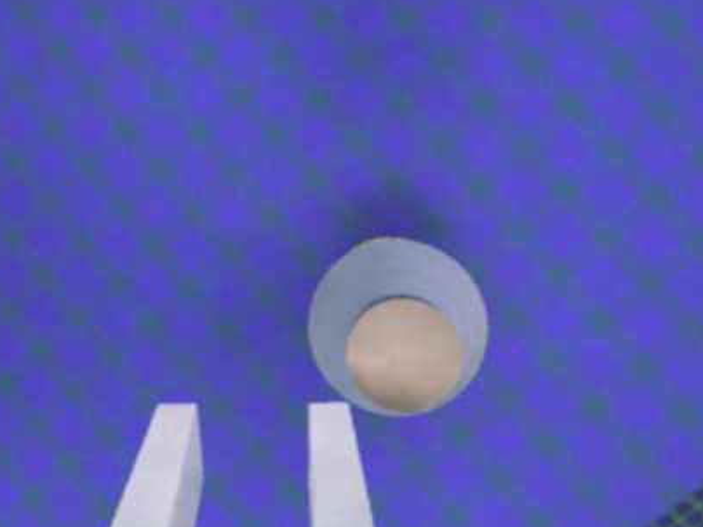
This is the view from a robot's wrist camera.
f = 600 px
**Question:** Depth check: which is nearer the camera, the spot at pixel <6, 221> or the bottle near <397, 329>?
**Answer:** the bottle near <397, 329>

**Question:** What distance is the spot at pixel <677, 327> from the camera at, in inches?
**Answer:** 12.4 in

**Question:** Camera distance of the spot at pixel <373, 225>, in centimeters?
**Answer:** 31.6 cm

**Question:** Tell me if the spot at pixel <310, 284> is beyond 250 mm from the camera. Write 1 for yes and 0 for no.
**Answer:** 1

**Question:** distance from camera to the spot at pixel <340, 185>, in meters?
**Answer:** 0.316 m

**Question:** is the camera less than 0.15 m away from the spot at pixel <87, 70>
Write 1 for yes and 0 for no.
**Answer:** 0

